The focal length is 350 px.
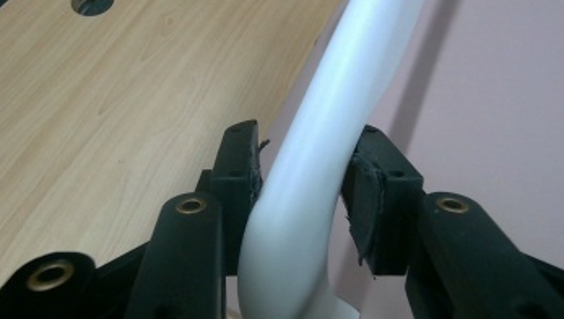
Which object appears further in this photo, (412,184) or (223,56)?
(223,56)

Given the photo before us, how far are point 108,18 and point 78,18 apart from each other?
33 mm

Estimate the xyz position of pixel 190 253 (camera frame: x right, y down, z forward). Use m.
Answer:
(-0.016, 0.017, 0.062)

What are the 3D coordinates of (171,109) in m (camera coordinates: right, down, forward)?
(-0.115, -0.051, 0.365)

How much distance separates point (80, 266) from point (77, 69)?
0.384m

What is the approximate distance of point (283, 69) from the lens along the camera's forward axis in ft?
1.287

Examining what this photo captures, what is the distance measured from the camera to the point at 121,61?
0.383 m

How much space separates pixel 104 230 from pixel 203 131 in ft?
0.426

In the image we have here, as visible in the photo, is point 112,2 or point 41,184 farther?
point 112,2

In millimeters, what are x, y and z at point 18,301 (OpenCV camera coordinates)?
(-41, 22, 53)

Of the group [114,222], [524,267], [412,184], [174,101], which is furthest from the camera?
[174,101]

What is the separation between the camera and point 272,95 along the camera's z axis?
37.9 cm

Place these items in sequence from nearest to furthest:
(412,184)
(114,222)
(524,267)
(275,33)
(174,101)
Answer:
(524,267) < (412,184) < (114,222) < (174,101) < (275,33)

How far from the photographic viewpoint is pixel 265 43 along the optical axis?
40.5 cm

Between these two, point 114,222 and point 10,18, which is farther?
point 10,18

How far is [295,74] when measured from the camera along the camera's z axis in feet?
1.282

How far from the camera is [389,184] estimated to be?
0.081 m

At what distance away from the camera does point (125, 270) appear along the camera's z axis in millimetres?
66

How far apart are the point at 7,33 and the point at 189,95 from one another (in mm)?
222

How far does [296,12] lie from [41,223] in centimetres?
35.0

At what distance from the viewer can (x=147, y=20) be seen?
16.01 inches

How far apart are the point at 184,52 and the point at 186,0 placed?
77mm

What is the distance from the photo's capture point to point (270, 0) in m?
0.429
